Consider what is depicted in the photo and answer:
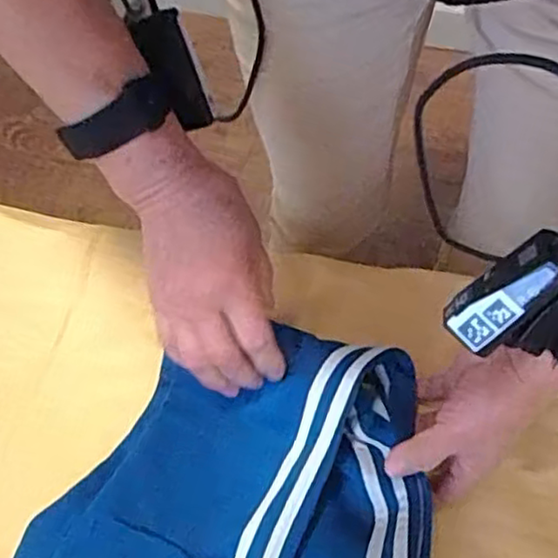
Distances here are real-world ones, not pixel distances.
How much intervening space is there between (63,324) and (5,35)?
0.871 ft

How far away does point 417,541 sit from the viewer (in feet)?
1.302

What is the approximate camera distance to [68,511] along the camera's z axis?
1.484 feet

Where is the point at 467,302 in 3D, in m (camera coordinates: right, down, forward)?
(0.101, 0.014, 0.357)

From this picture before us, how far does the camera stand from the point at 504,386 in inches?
14.85

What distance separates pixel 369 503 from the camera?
437 millimetres

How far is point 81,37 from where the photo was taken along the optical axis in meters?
0.379

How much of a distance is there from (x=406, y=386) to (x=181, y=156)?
0.222 meters

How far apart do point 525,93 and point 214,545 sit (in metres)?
0.425

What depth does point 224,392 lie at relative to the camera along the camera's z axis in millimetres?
460

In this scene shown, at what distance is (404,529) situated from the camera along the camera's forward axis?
0.403 meters

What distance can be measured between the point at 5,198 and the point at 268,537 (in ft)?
3.509

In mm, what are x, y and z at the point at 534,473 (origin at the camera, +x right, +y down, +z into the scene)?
(182, 138, 455)

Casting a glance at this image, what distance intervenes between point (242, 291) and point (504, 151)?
0.291 meters

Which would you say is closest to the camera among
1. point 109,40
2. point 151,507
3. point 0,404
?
point 109,40

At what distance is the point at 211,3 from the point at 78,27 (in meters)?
0.579

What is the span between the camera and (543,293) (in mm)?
332

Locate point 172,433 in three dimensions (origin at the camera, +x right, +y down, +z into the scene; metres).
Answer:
(-0.077, 0.113, 0.477)

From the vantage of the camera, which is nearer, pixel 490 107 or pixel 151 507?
pixel 151 507

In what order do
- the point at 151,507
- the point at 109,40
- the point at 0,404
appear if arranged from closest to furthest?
the point at 109,40, the point at 151,507, the point at 0,404

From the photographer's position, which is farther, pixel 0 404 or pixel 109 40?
pixel 0 404

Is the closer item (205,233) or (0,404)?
(205,233)

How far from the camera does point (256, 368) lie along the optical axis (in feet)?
1.456
